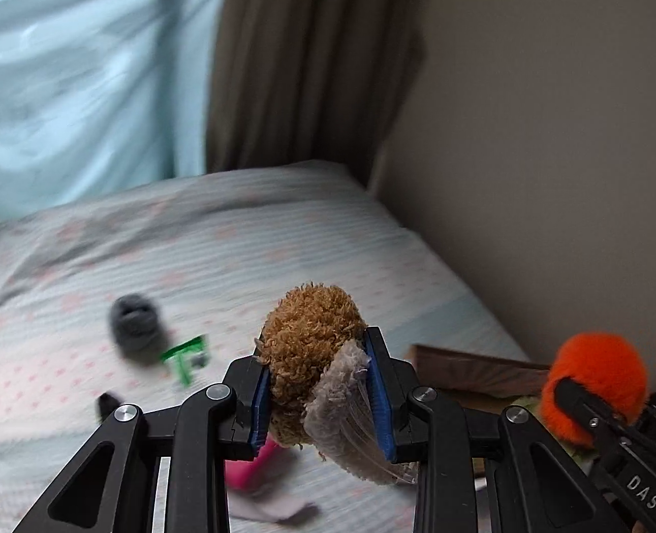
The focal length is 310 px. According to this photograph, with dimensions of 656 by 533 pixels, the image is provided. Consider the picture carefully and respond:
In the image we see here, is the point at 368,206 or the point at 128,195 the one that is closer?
the point at 128,195

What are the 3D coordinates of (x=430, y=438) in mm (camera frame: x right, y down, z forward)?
(24, 41, 64)

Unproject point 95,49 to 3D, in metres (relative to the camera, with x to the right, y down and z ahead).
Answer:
(-0.618, -0.575, 0.499)

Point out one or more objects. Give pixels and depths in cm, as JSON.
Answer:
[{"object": "brown plush toy", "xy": [312, 346], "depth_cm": 10.3}]

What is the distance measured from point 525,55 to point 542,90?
9.9cm

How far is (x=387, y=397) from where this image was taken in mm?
81

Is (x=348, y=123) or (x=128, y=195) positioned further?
(x=348, y=123)

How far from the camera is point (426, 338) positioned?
0.582m

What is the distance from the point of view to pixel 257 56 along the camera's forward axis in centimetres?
58.6

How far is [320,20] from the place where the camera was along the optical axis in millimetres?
622

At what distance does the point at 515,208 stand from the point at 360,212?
39.9cm

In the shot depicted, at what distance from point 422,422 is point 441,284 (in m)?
0.664

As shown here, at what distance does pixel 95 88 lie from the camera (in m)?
0.577

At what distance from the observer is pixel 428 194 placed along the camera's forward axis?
2.734 ft

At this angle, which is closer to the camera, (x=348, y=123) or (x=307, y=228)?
(x=307, y=228)

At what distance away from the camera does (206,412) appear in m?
0.069

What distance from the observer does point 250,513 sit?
11.84 inches

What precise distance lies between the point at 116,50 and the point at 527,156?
1064 millimetres
